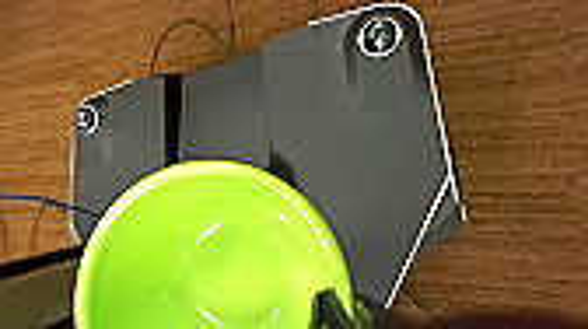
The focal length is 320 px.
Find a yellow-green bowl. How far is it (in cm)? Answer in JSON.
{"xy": [211, 250], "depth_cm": 15.7}
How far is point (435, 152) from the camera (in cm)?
38.2
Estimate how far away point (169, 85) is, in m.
0.57
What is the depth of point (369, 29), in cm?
41.6
